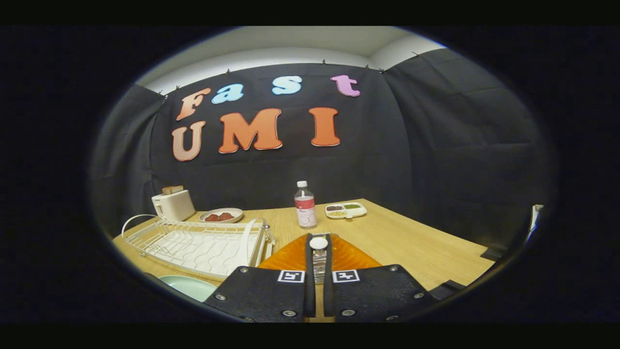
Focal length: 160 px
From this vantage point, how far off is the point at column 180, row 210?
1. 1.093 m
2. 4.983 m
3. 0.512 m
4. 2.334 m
3.
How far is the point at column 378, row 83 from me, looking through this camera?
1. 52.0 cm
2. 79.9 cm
2.
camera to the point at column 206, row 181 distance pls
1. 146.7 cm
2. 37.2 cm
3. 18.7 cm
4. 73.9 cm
4.
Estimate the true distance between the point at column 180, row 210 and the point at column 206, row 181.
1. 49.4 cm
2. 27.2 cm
2.
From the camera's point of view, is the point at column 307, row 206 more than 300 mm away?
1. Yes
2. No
1.
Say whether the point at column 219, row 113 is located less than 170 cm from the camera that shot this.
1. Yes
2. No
1.
